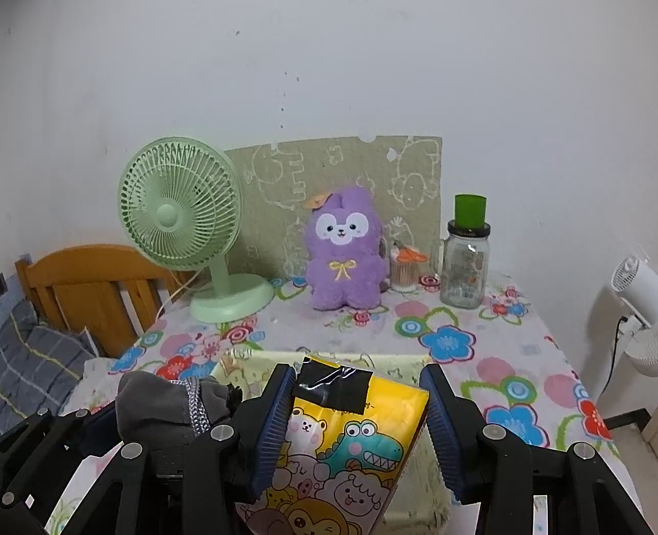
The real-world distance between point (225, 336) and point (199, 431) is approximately 41 cm.
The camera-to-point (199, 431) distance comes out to 10 cm.
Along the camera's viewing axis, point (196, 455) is 6 cm out.
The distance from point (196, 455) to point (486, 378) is 37 cm.
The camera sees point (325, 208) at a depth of 56 cm.
